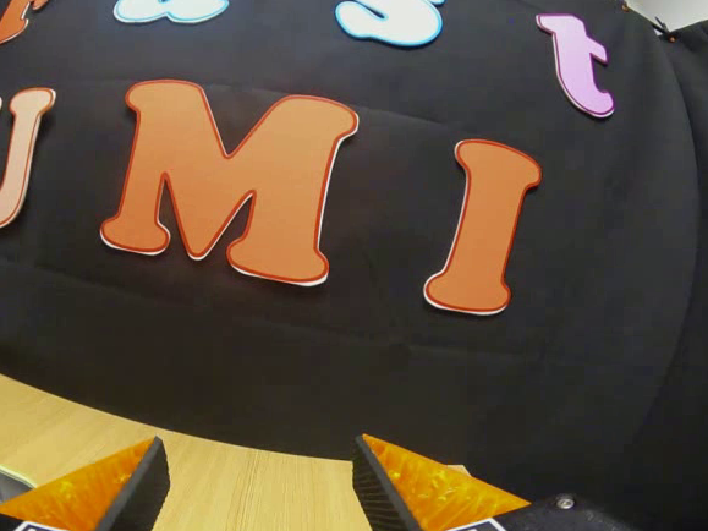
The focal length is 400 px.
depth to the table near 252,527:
43 centimeters
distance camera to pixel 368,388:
62 centimeters
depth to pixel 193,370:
58 centimeters
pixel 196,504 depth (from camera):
44 centimeters
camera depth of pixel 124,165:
51 centimeters
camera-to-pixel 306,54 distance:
53 centimeters
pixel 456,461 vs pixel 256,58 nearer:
Pixel 256,58
